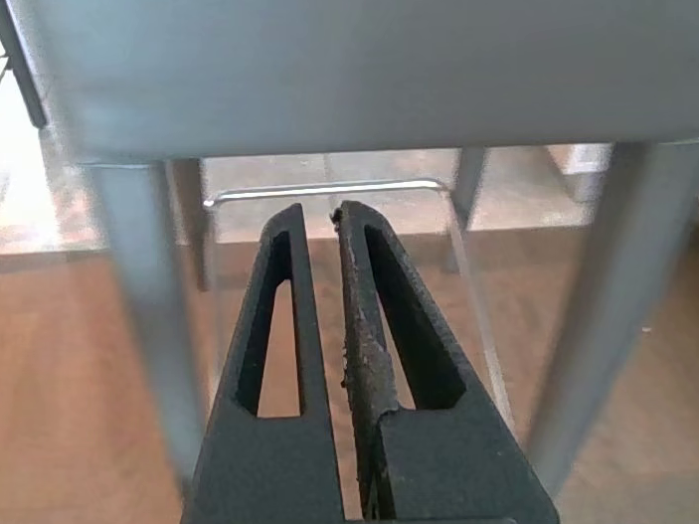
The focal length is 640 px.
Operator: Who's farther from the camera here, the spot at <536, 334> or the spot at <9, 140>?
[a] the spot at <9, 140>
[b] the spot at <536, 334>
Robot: a
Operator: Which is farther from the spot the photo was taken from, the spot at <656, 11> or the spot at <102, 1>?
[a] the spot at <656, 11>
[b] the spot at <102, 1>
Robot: a
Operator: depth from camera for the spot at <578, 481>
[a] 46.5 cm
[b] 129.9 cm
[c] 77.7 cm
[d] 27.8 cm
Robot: c
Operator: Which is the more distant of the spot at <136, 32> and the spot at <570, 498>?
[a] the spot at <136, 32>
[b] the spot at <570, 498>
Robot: b
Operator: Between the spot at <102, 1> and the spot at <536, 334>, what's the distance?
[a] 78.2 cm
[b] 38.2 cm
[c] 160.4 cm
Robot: a
